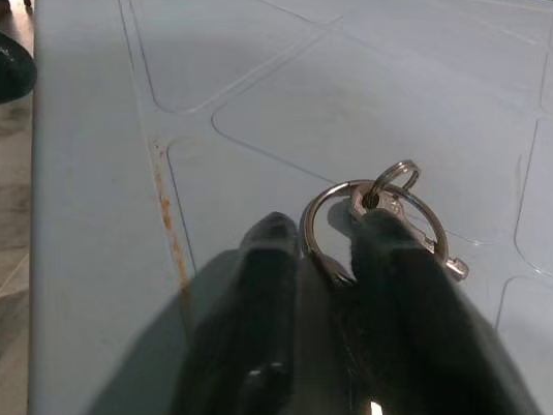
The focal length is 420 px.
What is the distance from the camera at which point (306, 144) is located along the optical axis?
0.146m

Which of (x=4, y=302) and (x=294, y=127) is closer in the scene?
(x=294, y=127)

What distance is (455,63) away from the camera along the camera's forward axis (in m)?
0.232

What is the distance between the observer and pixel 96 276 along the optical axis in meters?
0.100

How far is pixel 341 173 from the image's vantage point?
0.137m

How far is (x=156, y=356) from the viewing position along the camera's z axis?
88mm

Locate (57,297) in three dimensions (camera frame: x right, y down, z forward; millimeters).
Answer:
(-50, 21, 96)

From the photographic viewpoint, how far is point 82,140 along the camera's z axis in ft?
0.423

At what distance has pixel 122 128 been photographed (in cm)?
13.4

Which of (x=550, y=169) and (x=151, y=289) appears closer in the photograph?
(x=151, y=289)

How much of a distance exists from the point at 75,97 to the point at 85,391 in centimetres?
9.9

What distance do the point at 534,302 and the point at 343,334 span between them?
6.6 cm

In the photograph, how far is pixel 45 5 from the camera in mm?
179

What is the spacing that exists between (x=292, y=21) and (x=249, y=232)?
0.510ft

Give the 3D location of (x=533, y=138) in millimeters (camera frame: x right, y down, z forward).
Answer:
(122, -33, 190)

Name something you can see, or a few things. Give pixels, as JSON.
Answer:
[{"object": "ring", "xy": [354, 183]}]

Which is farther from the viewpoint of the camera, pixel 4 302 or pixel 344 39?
pixel 4 302

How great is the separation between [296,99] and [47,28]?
0.338ft
